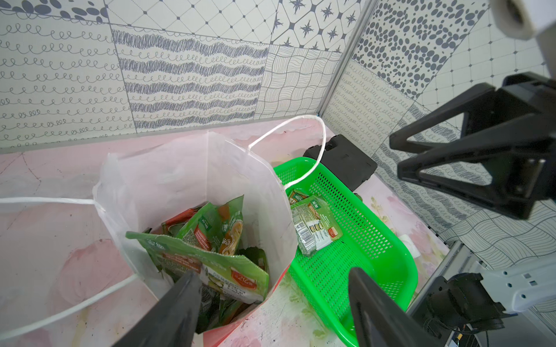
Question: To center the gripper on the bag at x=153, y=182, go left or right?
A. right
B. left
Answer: B. left

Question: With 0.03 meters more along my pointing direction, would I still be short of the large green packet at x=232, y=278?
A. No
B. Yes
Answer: B. Yes

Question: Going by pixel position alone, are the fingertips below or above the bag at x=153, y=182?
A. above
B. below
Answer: B. below

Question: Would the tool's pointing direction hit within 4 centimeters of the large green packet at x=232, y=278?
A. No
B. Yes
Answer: A. No

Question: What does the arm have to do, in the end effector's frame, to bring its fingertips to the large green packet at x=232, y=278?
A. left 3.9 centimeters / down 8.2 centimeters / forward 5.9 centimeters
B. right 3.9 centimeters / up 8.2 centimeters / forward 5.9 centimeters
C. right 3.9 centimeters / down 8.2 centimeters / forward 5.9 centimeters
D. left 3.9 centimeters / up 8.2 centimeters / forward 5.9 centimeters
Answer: A. left 3.9 centimeters / down 8.2 centimeters / forward 5.9 centimeters

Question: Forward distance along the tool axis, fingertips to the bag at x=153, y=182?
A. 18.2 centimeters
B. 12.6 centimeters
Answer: A. 18.2 centimeters

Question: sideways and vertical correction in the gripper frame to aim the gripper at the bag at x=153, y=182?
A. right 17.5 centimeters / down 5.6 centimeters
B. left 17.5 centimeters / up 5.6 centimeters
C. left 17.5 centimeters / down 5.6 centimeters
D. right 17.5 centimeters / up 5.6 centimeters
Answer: C. left 17.5 centimeters / down 5.6 centimeters

